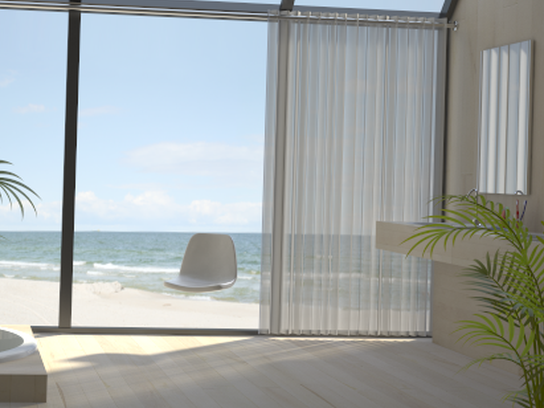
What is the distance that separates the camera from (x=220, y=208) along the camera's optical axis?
17.8 m

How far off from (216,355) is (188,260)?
744mm

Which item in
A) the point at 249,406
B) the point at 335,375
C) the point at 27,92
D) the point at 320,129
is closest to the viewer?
the point at 249,406

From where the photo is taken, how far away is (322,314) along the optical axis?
25.3 ft

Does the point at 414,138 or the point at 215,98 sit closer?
the point at 414,138

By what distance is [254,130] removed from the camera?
17.8 metres

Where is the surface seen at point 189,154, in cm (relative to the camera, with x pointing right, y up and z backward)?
(-125, 75, -1777)

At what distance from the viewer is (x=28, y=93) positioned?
681 inches

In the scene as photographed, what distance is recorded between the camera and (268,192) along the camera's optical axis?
7555 millimetres

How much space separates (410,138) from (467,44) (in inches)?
27.4

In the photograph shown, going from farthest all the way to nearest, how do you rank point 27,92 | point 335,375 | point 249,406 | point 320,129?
point 27,92 → point 320,129 → point 335,375 → point 249,406

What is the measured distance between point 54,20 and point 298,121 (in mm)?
10561

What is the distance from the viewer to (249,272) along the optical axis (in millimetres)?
17873

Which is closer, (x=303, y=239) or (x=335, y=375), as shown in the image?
(x=335, y=375)

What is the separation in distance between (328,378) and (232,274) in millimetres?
1196

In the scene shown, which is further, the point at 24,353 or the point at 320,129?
the point at 320,129

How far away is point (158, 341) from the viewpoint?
285 inches

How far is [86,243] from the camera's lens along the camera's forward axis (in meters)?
17.6

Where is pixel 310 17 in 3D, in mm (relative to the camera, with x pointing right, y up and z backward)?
(242, 1194, -7563)

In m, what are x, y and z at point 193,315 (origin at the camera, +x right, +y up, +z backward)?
(-1.19, -1.69, -17.85)

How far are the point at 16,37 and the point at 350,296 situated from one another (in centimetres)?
1091

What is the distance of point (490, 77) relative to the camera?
7.27 meters

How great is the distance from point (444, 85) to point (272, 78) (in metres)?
1.14
